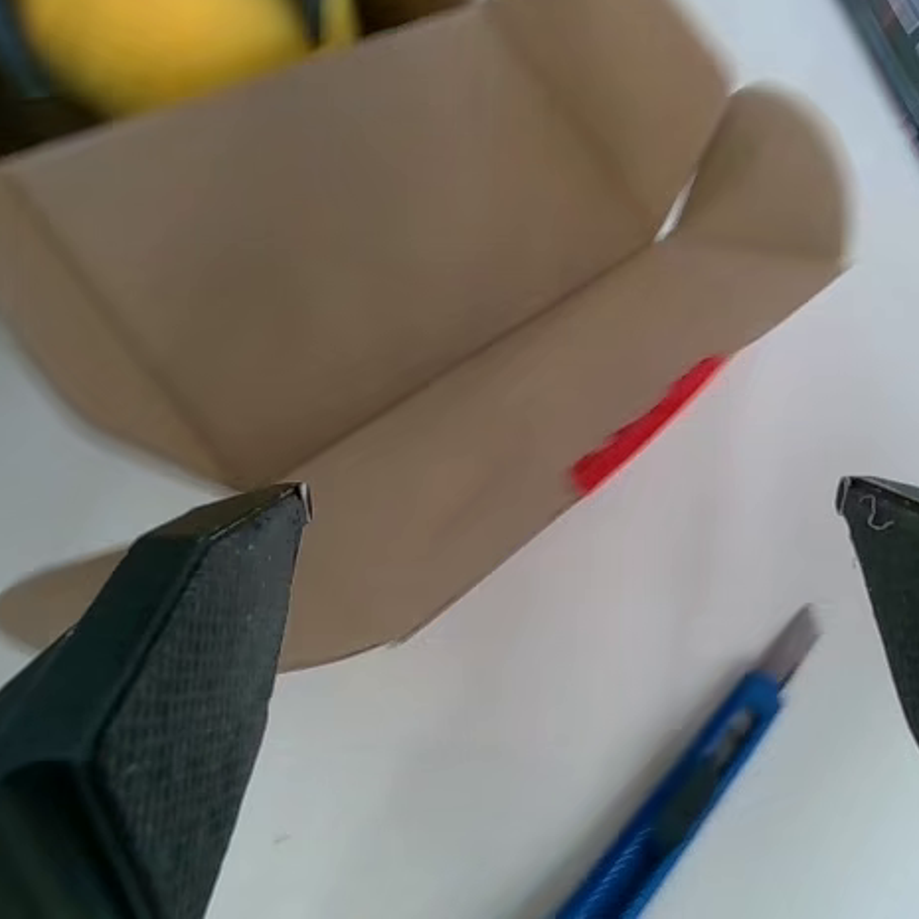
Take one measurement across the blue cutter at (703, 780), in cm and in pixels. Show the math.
Physical size ≈ 1.3 cm
Edges: (679, 761), (722, 795)
Size in pixels = √((722 - 679)² + (795 - 761)²) = 55 px
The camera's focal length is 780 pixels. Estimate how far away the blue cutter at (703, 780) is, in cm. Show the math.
Distance from the camera = focal length · physical size / size in pixels = 780 · 1.3 / 55 = 18.4 cm
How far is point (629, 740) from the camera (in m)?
0.206
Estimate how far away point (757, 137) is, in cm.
22.6
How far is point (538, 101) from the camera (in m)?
0.249
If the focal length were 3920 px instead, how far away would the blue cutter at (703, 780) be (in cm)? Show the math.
Distance from the camera = focal length · physical size / size in pixels = 3920 · 1.3 / 55 = 92.7 cm
